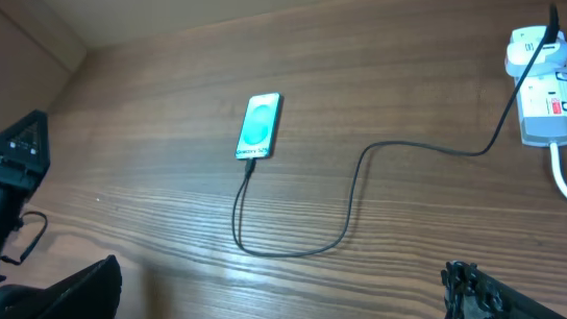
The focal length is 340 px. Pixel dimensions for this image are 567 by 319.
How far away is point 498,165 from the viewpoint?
17.75 inches

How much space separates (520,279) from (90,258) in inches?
26.36

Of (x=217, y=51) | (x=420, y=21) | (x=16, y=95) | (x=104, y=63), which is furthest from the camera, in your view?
(x=104, y=63)

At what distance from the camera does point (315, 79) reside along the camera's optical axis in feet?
2.155

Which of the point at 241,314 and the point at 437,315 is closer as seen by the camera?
the point at 437,315

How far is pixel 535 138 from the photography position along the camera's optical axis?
0.436 m

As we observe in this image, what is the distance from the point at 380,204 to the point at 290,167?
0.163 meters

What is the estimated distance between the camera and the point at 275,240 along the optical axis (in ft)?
1.673

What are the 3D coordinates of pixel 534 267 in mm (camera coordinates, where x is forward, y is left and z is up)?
(379, -282, -121)

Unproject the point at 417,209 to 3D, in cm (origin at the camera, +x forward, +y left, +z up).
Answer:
(45.9, -18.1, -6.7)

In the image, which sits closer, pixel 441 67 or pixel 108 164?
pixel 441 67

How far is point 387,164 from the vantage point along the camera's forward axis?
511mm

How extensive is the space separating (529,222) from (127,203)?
2.149 feet

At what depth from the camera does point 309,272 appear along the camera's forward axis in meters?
0.466

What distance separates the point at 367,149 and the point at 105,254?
0.499 metres

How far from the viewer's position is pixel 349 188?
1.678 feet

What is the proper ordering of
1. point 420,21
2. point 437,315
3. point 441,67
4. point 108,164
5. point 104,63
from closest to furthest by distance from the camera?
1. point 437,315
2. point 441,67
3. point 420,21
4. point 108,164
5. point 104,63

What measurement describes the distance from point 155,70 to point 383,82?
0.597m

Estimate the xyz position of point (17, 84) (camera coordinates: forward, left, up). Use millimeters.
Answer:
(914, 731, 205)

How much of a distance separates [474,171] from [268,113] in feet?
1.177

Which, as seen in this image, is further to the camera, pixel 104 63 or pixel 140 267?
pixel 104 63

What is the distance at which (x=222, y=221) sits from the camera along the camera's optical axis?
561mm

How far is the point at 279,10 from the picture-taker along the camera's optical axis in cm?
82.7
